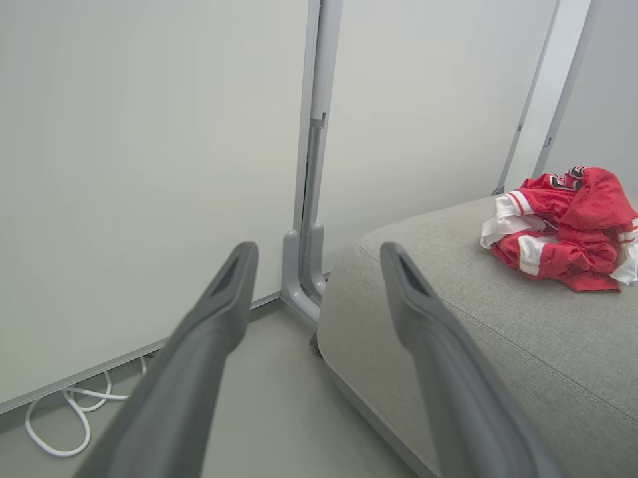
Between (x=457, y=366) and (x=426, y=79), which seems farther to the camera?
(x=426, y=79)

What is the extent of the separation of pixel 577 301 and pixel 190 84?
60.9 centimetres

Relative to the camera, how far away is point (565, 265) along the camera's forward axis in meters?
0.360

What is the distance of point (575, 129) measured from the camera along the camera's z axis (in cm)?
109.2

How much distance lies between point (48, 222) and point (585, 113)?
1.492 m

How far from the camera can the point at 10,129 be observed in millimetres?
389

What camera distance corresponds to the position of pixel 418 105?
0.877m

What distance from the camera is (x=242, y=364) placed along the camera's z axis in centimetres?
71.5

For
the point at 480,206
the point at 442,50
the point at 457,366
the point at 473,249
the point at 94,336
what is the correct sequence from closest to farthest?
the point at 457,366 → the point at 473,249 → the point at 94,336 → the point at 480,206 → the point at 442,50

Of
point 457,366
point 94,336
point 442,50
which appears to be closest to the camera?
point 457,366

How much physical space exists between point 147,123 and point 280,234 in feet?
1.172

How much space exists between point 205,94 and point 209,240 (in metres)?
0.266

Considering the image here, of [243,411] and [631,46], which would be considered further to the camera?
[631,46]

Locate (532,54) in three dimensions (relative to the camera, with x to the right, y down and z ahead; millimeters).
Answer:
(825, -715, 1174)

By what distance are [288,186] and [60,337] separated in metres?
0.484

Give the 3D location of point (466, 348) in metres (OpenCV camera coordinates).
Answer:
(0.031, 0.023, 0.067)

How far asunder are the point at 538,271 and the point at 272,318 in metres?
0.632

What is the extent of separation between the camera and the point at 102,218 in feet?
1.637

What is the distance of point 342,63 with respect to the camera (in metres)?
0.664

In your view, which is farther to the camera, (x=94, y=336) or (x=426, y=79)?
(x=426, y=79)

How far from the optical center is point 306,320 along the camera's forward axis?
2.789ft

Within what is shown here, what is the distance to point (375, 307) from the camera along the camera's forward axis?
1.518ft

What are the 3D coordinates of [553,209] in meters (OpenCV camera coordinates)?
(0.291, -0.036, 0.386)
